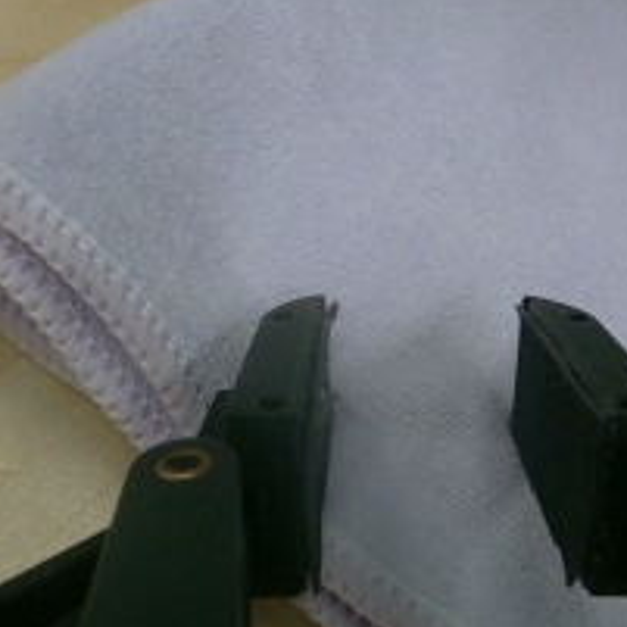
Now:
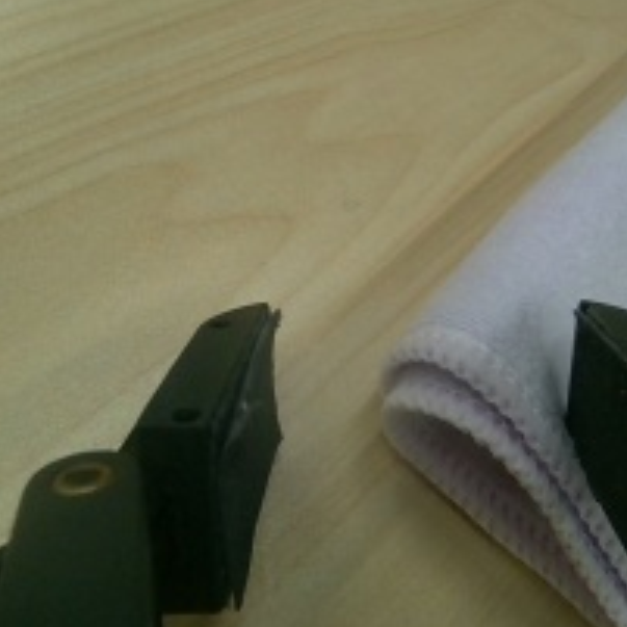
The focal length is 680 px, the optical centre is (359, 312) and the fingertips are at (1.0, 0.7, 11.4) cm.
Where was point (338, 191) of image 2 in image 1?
[83, 34]
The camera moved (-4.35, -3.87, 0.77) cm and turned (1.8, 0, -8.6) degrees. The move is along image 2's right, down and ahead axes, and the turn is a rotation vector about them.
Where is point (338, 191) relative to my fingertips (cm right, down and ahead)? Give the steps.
Same point in image 1: (83, 34)
Lens distortion: small
Corrected for the turn = (83, 34) rotated by (-1.8, 0, 8.6) degrees = (129, 21)
Shift in x = 129 − 338 = -209 px
Pixels from centre = 129 − 359 = -230 px
Depth = (focal length × move right − pixels from centre × move ahead) / shift = (680 × (-4.35) − (-230) × 0.77) / (-209) = (-2958 − (-177.1)) / (-209) = -2780.9 / (-209) = 13.3 cm
Right of the camera = (x − centre x) × depth / focal length = (338 − 359) × 13.3 / 680 = -0.4 cm
Down from the camera = (y − centre y) × depth / focal length = (191 − 312) × 13.3 / 680 = -2.4 cm
Offset = (right, down, depth) − fingertips = (-0.4, -2.4, 13.3) − (1.0, 0.7, 11.4) = (-1.4, -3.1, 1.9) cm
Would the fingertips close on that exact spot? no
